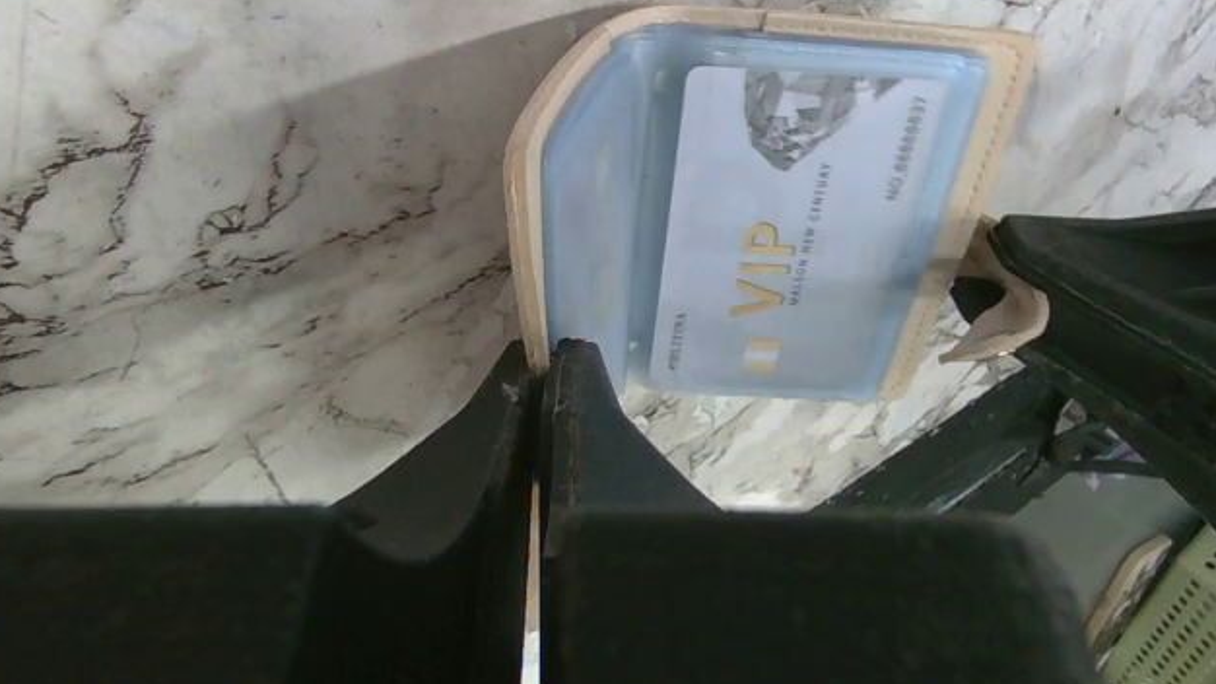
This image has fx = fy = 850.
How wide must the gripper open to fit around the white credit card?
Looks like 6.1 centimeters.
